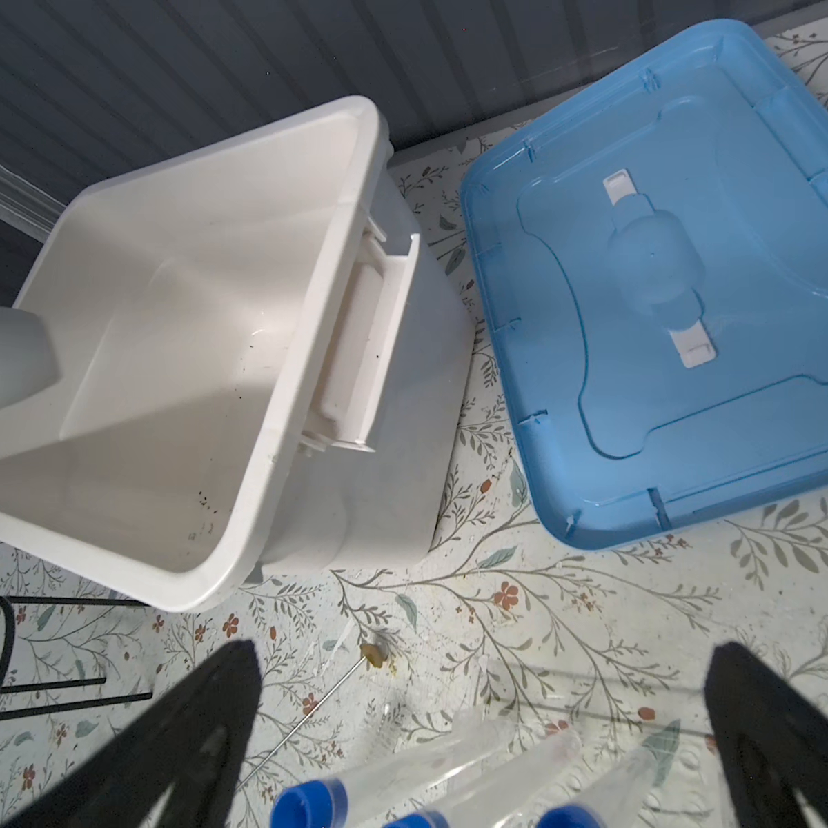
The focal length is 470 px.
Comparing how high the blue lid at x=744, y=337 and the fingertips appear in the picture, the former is higher.
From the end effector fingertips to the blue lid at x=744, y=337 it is 25.7 cm.
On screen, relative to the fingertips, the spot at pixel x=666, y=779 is lower.
